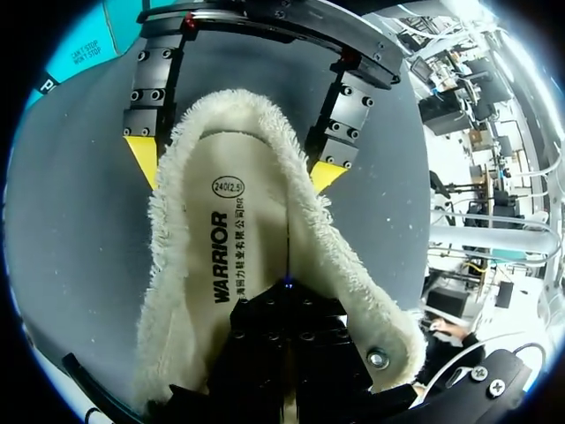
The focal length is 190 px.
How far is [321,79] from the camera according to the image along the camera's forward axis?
14.3 centimetres

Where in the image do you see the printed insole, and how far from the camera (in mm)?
[228, 238], 94 mm

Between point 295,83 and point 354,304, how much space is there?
0.545ft

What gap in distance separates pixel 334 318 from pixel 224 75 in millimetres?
172

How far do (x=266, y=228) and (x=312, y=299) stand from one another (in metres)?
0.04

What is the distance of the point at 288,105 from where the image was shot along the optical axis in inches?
5.10

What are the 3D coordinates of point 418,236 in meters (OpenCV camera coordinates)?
(0.177, 0.026, 0.206)

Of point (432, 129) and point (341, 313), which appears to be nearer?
point (341, 313)

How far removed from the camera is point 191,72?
0.319 ft

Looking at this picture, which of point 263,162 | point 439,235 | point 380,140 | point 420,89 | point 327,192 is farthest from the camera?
point 420,89

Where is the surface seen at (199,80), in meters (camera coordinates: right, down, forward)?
(-0.066, -0.102, 0.101)

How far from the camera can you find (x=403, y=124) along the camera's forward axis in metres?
0.20

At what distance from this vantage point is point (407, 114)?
8.14 inches

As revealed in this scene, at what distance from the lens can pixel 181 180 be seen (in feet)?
0.25

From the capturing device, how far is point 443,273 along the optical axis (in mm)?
695

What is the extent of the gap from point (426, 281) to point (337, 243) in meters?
1.04

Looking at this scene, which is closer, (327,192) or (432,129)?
(327,192)

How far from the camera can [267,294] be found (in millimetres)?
88
